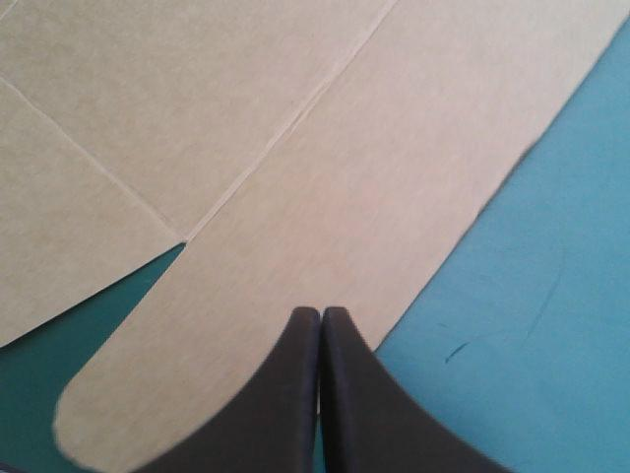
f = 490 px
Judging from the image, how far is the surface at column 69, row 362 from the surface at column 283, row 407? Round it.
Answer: 18 cm.
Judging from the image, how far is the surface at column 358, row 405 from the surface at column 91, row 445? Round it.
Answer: 17 cm.
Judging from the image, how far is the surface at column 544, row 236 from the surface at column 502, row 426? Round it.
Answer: 8 cm.
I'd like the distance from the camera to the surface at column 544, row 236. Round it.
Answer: 21 cm.
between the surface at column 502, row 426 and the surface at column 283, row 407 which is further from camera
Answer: The surface at column 502, row 426.
